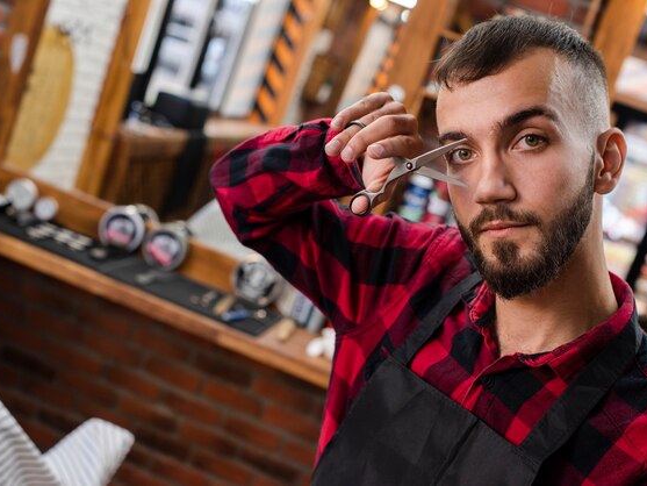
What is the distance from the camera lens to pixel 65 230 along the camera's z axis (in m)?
2.92

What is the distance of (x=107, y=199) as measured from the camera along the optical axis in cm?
312

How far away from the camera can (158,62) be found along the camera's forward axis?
3.61 m

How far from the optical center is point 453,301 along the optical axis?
140cm

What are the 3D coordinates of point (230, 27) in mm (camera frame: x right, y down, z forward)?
(-631, -1463, 5002)

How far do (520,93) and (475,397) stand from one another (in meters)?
0.51

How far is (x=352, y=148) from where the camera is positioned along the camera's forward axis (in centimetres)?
132

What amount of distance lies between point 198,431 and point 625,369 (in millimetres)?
2027

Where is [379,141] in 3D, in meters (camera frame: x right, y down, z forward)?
(0.10, -0.18, 1.32)

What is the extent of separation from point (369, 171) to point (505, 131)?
30 centimetres

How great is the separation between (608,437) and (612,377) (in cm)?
9

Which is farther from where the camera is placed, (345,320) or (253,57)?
(253,57)

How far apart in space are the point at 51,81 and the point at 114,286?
1.08m

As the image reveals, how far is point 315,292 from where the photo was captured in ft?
5.27

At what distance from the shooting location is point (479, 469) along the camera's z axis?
3.87ft

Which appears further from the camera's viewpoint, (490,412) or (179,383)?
(179,383)

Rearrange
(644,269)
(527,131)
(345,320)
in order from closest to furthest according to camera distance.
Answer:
(527,131), (345,320), (644,269)

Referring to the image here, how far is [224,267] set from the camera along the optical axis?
285 cm

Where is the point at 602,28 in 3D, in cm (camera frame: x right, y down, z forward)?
(100, -77, 263)

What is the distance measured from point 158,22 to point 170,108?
0.47 meters

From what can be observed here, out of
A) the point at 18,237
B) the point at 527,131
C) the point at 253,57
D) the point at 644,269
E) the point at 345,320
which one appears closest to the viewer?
the point at 527,131

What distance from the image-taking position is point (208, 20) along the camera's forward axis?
4.72 meters
